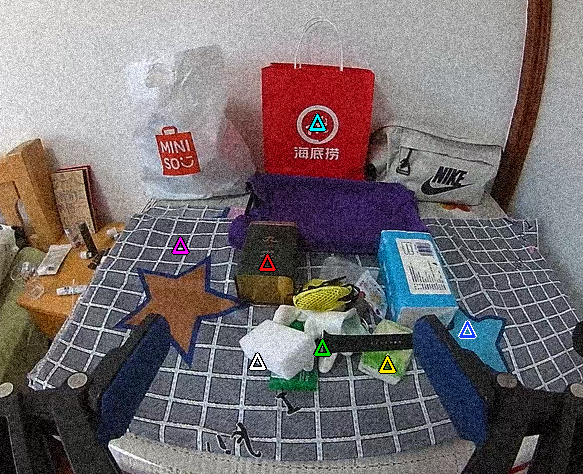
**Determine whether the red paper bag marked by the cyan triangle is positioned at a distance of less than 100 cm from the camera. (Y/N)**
Y

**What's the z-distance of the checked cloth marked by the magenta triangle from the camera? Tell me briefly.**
Approximately 50.9 cm.

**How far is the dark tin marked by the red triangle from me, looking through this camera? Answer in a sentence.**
That's 39.6 cm.

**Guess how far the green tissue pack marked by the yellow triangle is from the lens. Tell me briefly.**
Roughly 31.7 cm.

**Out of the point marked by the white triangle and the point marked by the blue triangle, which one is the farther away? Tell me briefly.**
The point marked by the blue triangle.

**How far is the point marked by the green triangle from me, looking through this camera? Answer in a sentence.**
I'd say 33.3 cm.

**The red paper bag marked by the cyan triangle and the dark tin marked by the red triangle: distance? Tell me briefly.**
Roughly 33.4 cm.

